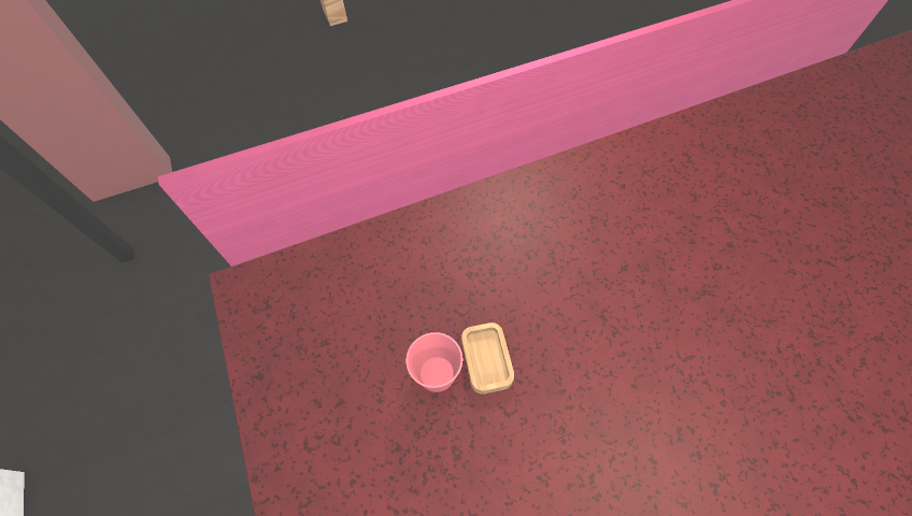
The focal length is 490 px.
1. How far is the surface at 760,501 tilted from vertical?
approx. 90 degrees
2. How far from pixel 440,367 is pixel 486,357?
approx. 8.4 centimeters
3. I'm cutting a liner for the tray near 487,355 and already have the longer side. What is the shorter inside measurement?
approx. 5.7 centimeters
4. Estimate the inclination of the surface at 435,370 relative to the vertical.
approx. 90 degrees
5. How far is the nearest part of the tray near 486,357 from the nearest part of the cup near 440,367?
approx. 1.8 centimeters
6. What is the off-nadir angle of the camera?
approx. 29 degrees
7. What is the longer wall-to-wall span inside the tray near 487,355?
approx. 9.9 centimeters
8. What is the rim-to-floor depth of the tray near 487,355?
approx. 1.5 centimeters
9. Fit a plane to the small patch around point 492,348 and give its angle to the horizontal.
approx. 0 degrees
